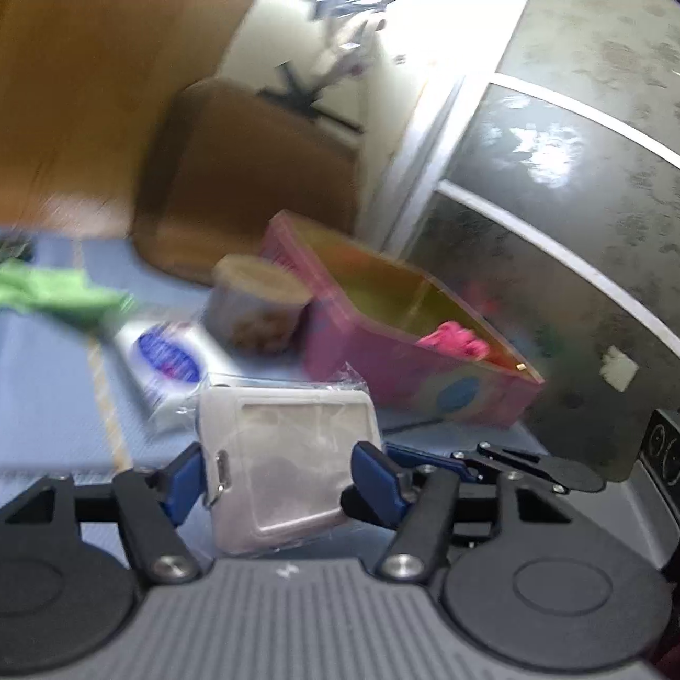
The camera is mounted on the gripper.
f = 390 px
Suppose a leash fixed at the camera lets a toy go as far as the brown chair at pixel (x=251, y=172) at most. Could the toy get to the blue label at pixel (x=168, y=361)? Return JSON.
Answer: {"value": "yes"}
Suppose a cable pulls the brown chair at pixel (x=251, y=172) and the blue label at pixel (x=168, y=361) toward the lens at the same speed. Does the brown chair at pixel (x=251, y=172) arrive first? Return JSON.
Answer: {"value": "no"}
